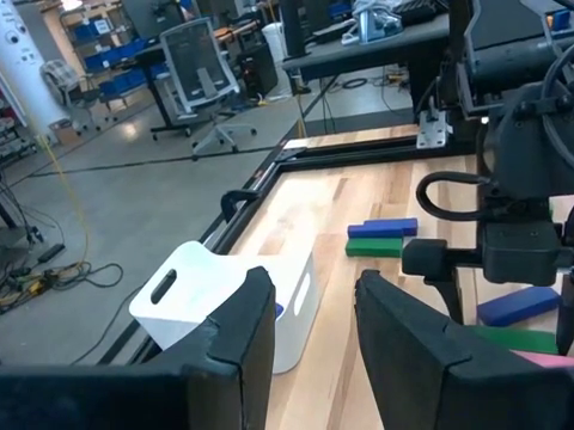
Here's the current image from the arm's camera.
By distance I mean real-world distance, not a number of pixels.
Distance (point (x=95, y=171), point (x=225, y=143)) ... 5.3 feet
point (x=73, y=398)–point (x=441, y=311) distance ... 1.4 feet
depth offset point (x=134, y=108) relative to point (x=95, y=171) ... 5.6 feet
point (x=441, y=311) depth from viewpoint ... 1.4 feet
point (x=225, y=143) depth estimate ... 12.7 feet
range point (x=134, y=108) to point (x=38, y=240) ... 11.7 feet
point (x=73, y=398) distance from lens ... 0.1 feet
